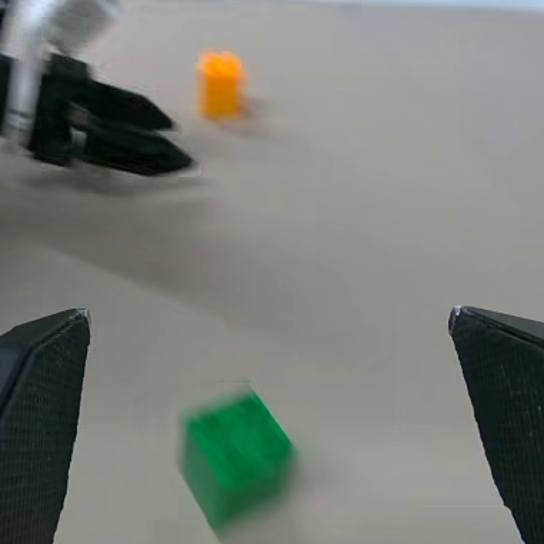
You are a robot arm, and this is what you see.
- What gripper opening do I need for the green cube?
- 42 mm
